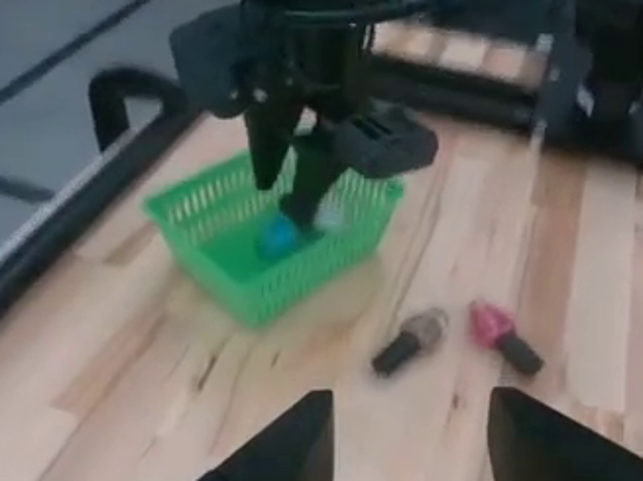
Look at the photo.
the green basket at x=213, y=213 left-right relation to gripper: left
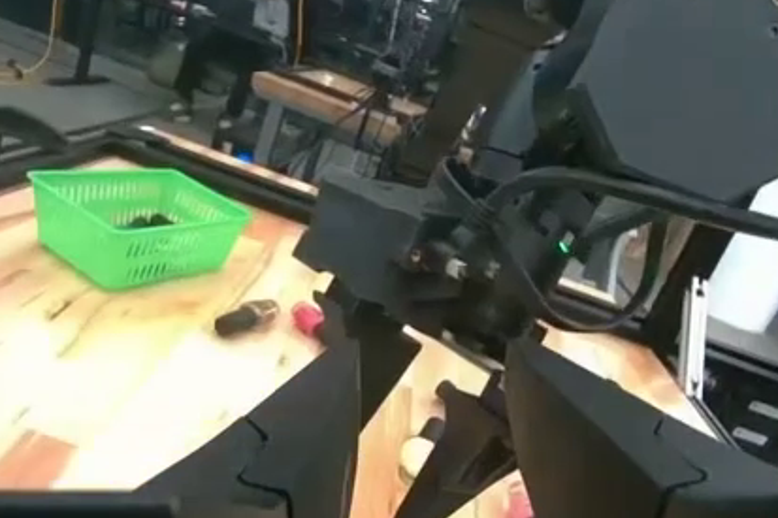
the green basket at x=140, y=257 left-right relation to gripper: left
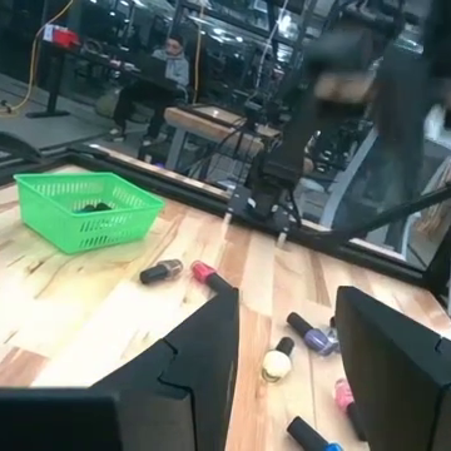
the dark cap at x=296, y=321 left-right relation to gripper: right
